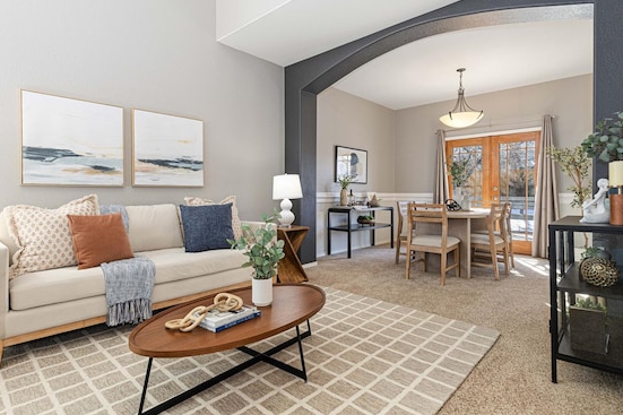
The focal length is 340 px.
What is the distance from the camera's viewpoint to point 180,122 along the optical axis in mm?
3475

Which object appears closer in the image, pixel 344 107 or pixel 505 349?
pixel 505 349

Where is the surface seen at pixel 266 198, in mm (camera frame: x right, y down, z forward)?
(-580, -120, 4335)

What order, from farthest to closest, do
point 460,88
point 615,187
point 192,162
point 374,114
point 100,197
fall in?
point 374,114 → point 460,88 → point 192,162 → point 100,197 → point 615,187

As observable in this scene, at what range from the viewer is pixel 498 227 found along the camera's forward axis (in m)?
4.80

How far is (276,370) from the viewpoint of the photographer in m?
1.90

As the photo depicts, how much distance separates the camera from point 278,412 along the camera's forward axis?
1542mm

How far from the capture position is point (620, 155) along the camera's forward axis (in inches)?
76.9

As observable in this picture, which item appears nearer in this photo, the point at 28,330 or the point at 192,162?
the point at 28,330

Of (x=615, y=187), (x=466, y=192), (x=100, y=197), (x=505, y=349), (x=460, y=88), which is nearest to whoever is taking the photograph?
(x=615, y=187)

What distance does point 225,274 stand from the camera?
296 centimetres

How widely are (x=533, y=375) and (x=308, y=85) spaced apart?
358cm

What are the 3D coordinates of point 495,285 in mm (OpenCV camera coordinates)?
(1922, 810, 3678)

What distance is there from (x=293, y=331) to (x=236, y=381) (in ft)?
2.22

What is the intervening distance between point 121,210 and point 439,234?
3.49 meters

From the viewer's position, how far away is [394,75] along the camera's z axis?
496 centimetres

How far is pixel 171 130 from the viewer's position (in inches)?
134

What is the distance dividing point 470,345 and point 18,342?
271cm

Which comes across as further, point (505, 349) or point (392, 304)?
point (392, 304)

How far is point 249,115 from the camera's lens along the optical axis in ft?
13.5

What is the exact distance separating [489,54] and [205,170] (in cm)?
367

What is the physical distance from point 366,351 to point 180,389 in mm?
1079

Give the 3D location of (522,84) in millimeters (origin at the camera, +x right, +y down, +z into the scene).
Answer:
(3232, -1896, 5287)
